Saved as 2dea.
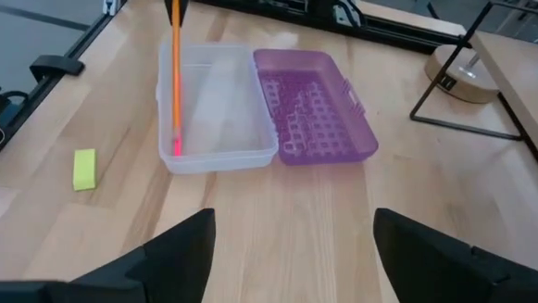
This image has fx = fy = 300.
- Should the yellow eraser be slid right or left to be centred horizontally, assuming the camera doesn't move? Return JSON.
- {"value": "right"}
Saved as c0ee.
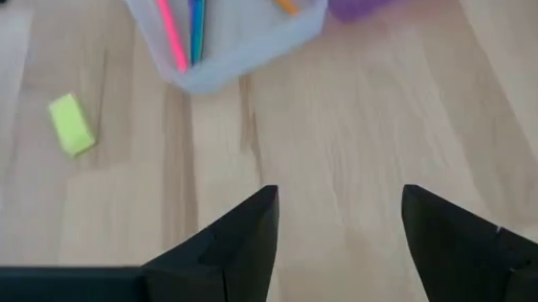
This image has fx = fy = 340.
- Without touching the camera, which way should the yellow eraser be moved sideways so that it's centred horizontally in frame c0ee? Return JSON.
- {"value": "right"}
